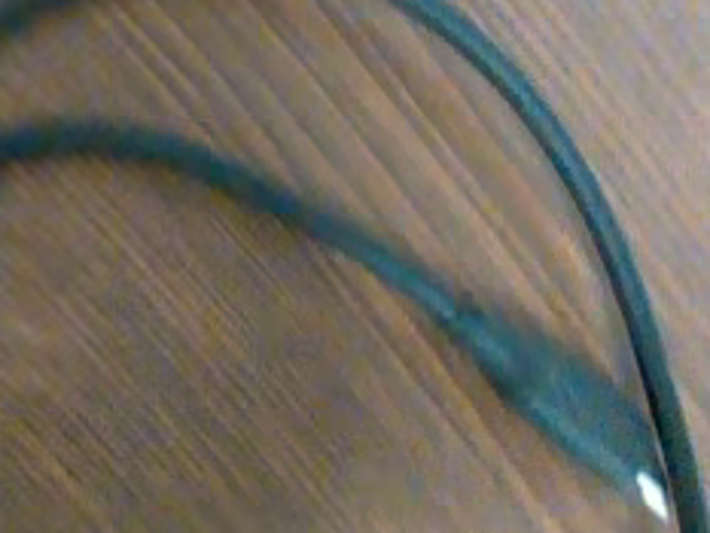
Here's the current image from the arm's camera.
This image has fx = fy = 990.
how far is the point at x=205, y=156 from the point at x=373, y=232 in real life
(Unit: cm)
2.6 centimeters

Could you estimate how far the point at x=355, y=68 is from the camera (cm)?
Approximately 14.6 centimeters.

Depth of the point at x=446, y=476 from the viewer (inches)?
Roughly 5.5 inches from the viewpoint.

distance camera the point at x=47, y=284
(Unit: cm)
The camera is 11.6 centimeters from the point at x=47, y=284.

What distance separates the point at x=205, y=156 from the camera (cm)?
It's about 13.0 centimeters away.

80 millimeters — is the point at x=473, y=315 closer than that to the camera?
No

